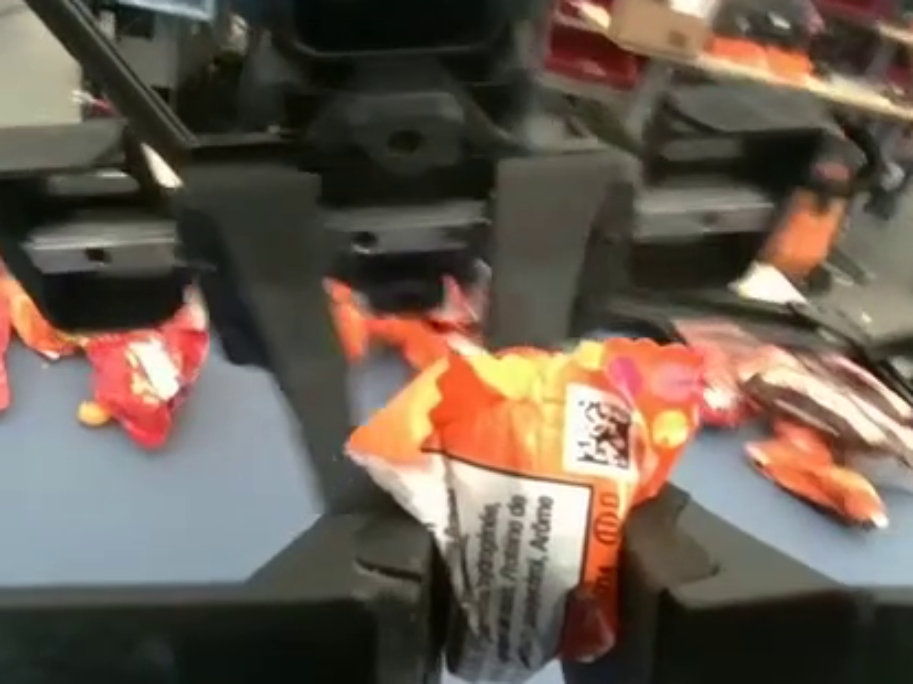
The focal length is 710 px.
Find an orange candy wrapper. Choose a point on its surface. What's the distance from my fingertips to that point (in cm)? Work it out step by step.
Where the fingertips would meet: pixel (494, 435), depth ≈ 10.9 cm
Orange candy wrapper: pixel (525, 440), depth ≈ 6.8 cm
Ahead = object depth - fingertip depth = 6.8 - 10.9 = -4.1 cm
Right of the fingertips ≈ -0.1 cm
Down from the fingertips ≈ -0.6 cm
Straight-line distance = √(ahead² + right² + down²) = √((-4.1)² + (-0.1)² + (-0.6)²) = 4.1 cm
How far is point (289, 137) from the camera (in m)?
0.156
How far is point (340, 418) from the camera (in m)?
0.126
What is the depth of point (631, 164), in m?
0.142
